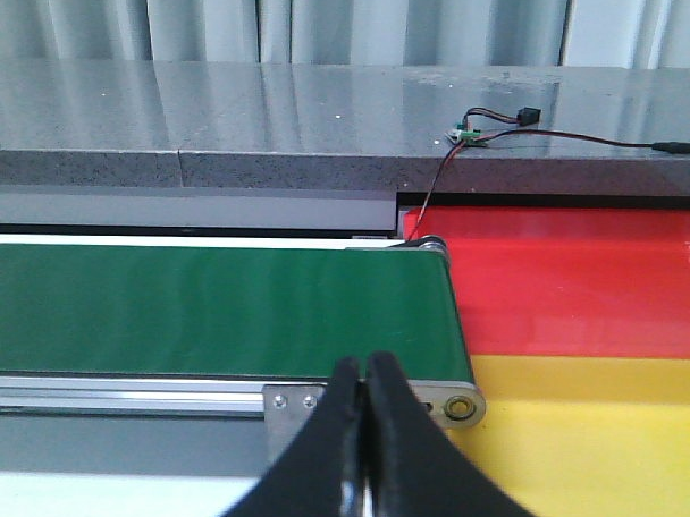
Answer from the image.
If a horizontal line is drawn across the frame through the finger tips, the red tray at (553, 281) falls above it.
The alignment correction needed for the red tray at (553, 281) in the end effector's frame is 179 mm right and 141 mm down.
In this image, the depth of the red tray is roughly 519 mm.
